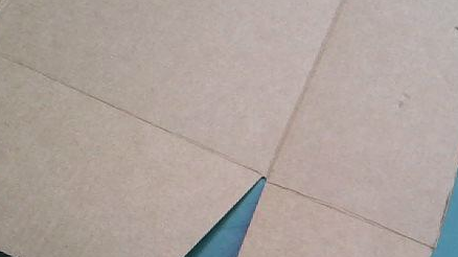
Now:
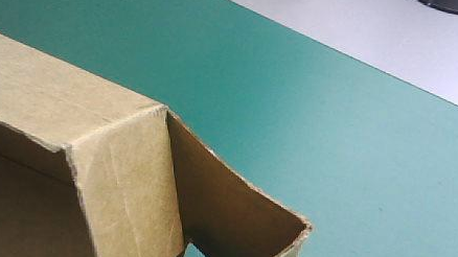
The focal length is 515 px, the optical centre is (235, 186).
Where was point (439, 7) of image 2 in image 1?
out of view
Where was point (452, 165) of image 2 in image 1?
out of view
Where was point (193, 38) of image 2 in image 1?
out of view
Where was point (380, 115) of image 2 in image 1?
out of view
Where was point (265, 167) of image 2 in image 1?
out of view
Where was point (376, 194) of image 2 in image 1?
out of view
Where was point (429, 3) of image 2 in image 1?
out of view
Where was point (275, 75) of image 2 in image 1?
out of view
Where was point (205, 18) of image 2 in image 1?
out of view
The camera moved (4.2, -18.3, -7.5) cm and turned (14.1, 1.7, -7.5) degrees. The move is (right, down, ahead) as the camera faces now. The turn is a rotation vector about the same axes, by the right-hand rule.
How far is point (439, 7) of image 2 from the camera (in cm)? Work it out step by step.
Match in image 1: out of view, so can't triangulate
Estimated depth ≈ 138.5 cm
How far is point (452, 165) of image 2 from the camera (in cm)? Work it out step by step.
Match in image 1: out of view, so can't triangulate
Estimated depth ≈ 59.9 cm
